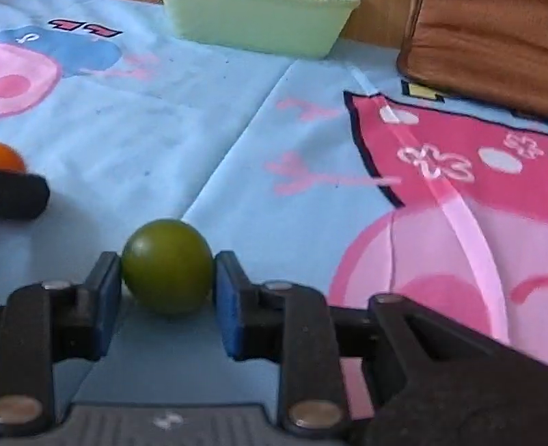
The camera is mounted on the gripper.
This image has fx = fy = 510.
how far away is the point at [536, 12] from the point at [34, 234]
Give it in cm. 48.5cm
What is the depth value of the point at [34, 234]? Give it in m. 0.176m
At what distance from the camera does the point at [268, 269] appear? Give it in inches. 7.1in
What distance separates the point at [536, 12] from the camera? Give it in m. 0.432m
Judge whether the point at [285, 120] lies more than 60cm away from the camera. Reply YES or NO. NO
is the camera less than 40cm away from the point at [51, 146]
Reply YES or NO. YES
